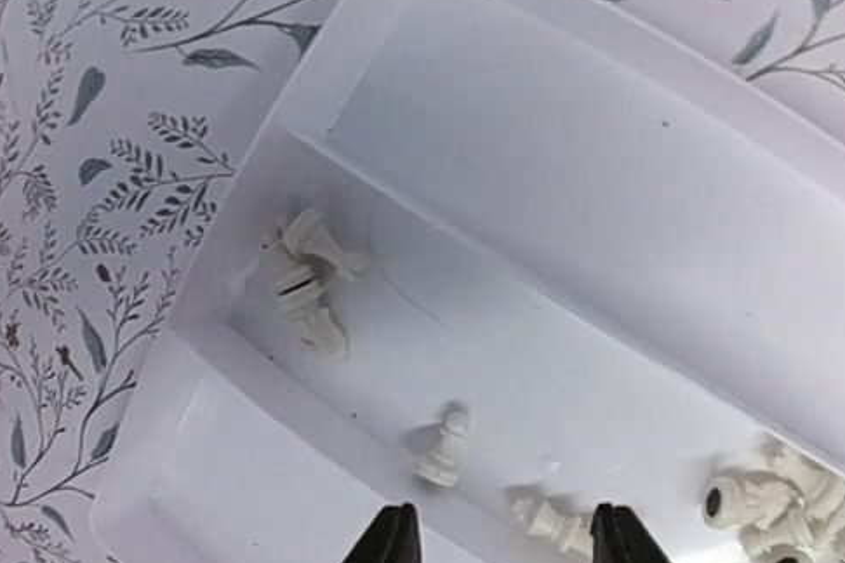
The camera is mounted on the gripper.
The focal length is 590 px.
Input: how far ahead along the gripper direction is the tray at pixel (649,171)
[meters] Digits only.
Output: 0.118
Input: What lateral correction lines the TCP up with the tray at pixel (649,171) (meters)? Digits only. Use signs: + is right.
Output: 0.047
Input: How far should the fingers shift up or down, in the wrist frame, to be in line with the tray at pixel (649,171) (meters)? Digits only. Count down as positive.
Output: -0.023
